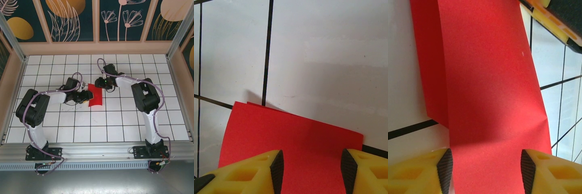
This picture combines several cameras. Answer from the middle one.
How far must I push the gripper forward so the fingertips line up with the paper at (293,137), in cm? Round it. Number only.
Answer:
2
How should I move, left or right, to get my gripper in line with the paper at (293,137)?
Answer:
left
